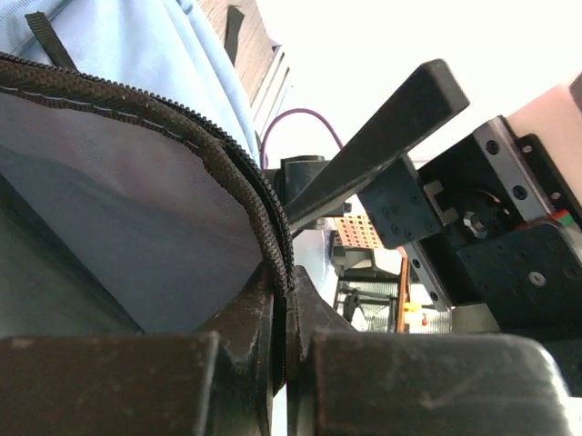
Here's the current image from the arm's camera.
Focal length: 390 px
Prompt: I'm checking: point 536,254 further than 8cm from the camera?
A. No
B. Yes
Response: B

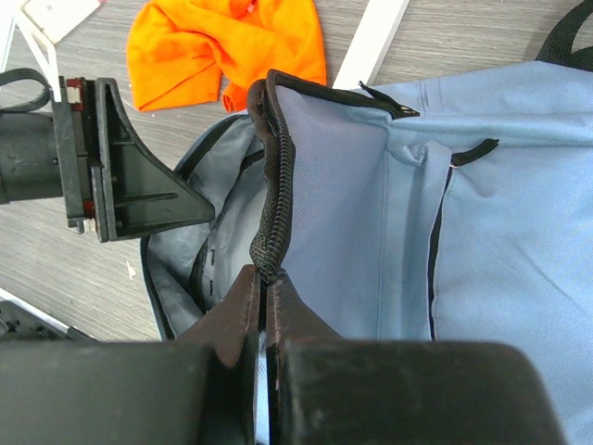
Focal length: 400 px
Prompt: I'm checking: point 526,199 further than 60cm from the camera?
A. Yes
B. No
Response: B

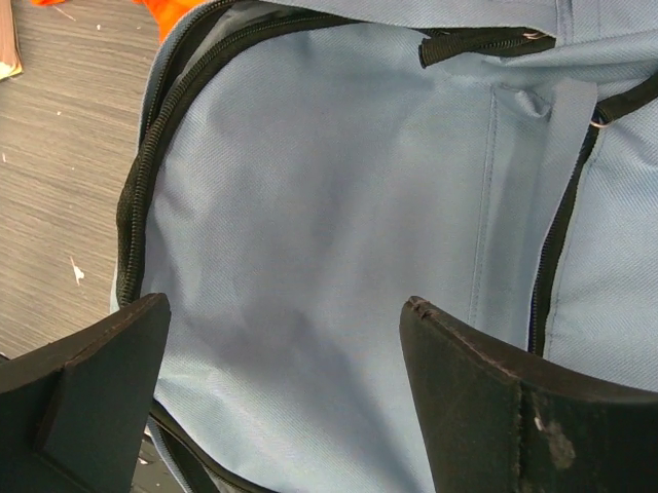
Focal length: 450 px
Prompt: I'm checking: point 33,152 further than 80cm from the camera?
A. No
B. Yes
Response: A

